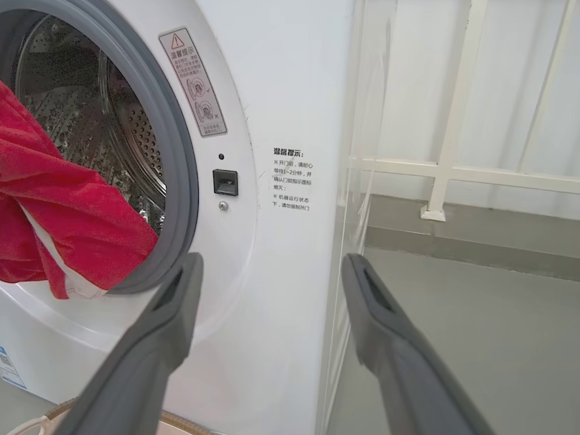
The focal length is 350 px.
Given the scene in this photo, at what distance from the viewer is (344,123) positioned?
23.5cm

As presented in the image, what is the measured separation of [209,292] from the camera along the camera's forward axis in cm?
35.1

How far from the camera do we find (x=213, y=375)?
37.8 centimetres

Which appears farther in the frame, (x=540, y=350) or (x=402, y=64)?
(x=402, y=64)

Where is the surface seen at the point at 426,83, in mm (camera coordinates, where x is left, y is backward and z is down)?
(-376, -1007, -375)

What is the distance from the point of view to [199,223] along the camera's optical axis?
0.321 metres

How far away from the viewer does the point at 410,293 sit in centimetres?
90.5

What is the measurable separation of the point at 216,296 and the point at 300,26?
0.250m

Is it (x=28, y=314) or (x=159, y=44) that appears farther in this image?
(x=28, y=314)

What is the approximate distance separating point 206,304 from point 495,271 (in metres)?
0.909

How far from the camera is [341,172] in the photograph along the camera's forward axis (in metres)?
0.249

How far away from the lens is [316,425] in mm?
366

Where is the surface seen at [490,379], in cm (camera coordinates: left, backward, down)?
(-36.3, -67.7, 29.5)

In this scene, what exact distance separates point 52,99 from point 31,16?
0.203 meters

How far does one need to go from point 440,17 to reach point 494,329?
774 millimetres

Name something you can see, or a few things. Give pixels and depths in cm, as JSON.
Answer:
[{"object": "grey label", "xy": [192, 82], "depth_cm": 26.3}, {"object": "washing machine", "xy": [290, 56], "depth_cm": 22.0}]

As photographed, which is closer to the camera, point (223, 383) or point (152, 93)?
point (152, 93)

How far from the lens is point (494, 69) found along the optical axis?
0.974m
